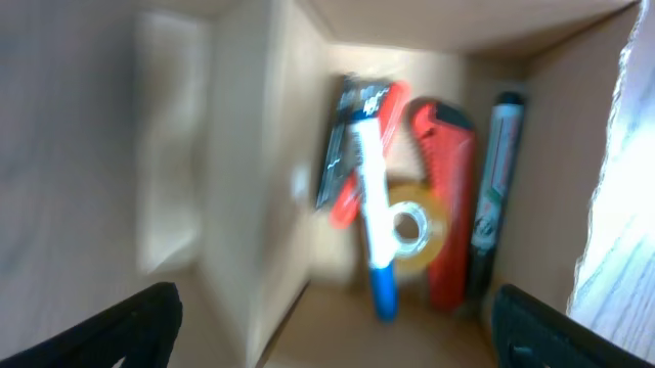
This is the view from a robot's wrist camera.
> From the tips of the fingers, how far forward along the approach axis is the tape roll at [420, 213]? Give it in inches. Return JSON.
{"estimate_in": 4.9}
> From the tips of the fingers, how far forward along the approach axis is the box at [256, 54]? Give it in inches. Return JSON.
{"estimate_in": 4.1}
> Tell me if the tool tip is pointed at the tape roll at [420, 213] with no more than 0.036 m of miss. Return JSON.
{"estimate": false}
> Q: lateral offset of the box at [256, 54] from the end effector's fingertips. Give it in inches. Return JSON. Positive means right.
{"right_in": -1.4}
